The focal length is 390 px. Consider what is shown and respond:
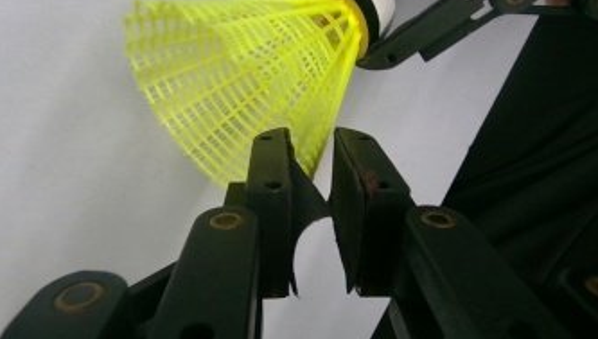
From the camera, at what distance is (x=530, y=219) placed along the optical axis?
0.913 feet

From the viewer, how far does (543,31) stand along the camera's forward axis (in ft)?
0.86

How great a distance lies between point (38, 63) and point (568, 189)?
319 millimetres

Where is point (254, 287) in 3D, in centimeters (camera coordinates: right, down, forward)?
(-0.7, 1.9, 6.0)

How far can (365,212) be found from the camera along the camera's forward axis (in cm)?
8.2

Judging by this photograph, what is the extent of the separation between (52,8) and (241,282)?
0.13 m

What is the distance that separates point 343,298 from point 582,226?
0.649 ft

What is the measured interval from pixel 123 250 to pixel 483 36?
18.9cm

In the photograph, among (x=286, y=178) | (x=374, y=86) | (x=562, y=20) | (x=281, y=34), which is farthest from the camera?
(x=562, y=20)

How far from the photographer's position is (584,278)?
0.198ft

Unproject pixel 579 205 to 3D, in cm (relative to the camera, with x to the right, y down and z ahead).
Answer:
(19.7, 2.5, 27.5)

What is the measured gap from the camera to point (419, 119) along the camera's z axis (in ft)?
0.60

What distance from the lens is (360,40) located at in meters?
0.12

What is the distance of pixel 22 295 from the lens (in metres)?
0.14

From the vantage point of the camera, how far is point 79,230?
14.6 centimetres

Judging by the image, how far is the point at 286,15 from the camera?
108mm

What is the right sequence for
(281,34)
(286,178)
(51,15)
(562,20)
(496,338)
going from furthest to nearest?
(562,20) → (51,15) → (281,34) → (286,178) → (496,338)

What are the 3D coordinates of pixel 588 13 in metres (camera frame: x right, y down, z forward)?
(0.078, -0.042, 0.109)

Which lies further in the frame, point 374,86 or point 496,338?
point 374,86

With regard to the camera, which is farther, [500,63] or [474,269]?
[500,63]

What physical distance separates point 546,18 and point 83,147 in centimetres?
28.4

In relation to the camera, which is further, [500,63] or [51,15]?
[500,63]

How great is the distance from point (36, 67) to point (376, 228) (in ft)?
0.43
